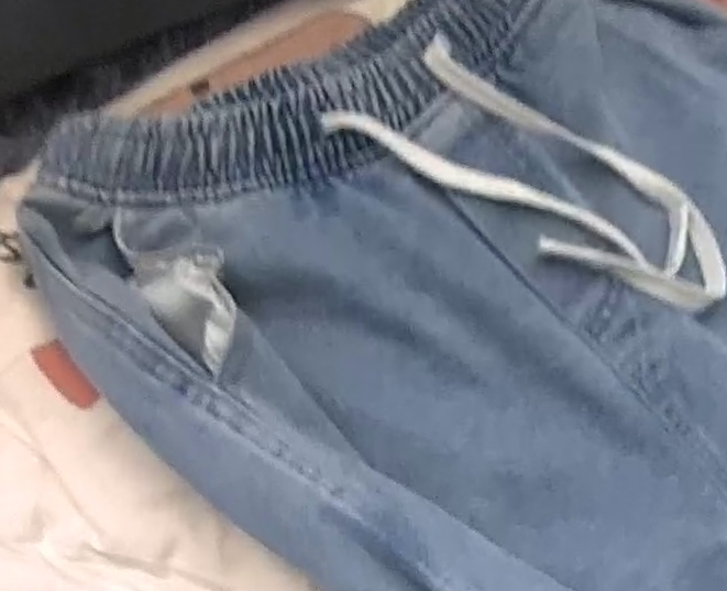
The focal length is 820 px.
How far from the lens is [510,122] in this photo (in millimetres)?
386

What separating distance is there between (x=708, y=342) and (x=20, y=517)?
1.070ft

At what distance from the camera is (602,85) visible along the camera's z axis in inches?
16.07

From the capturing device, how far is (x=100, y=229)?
0.363 meters

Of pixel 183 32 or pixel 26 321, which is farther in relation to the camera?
pixel 183 32

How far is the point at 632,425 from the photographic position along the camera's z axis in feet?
1.134

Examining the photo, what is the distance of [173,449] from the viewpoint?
0.310m

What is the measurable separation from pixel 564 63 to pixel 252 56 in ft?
0.542

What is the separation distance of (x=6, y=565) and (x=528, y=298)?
0.265 m

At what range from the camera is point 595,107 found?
15.53 inches

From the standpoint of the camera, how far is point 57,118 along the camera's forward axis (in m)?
0.418

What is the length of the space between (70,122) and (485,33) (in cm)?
21.2

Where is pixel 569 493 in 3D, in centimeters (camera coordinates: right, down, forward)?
(8.9, 8.6, 33.8)

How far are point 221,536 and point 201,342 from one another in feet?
0.270

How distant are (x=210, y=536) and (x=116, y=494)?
0.047 m

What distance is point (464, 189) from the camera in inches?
15.13

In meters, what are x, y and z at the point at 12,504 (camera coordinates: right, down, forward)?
(-0.161, 0.086, 0.335)

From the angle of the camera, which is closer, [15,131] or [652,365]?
[652,365]

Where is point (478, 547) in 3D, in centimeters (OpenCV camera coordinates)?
(4.3, 9.7, 30.0)

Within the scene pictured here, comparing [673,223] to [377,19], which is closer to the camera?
[673,223]

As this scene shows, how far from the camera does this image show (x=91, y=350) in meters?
0.326
